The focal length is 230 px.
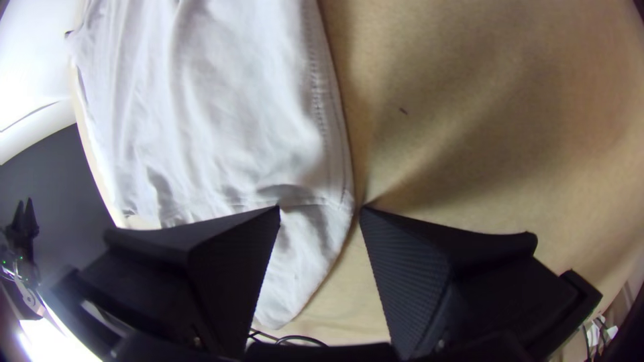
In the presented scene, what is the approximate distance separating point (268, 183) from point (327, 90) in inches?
2.15

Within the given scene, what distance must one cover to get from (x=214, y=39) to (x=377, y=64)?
3.52 inches

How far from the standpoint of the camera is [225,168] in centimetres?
12.4

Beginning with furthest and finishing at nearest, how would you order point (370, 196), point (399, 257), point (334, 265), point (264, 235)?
1. point (334, 265)
2. point (370, 196)
3. point (264, 235)
4. point (399, 257)

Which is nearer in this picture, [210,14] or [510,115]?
[510,115]

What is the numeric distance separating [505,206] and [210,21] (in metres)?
0.18

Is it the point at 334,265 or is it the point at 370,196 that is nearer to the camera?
the point at 370,196

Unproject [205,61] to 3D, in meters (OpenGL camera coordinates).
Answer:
(-0.067, 0.053, -0.115)

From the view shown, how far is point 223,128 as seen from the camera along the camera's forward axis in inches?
4.84

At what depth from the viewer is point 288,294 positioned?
0.17 metres

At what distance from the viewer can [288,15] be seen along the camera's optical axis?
0.09 meters

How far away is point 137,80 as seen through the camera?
155 millimetres

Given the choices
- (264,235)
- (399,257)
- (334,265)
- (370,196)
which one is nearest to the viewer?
(399,257)

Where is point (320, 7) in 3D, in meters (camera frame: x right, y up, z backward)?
(0.000, 0.061, -0.083)

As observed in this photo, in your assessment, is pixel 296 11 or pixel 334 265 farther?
pixel 334 265

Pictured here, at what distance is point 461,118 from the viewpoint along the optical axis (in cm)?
7.9

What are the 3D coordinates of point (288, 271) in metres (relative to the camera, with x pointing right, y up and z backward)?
(-0.024, -0.089, -0.157)

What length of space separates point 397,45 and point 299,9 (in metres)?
0.04

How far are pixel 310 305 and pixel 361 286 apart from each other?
6.7 cm

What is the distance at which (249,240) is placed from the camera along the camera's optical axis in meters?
0.07

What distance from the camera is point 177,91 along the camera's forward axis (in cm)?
12.1

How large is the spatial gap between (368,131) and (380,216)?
0.118ft

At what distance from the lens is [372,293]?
0.446ft
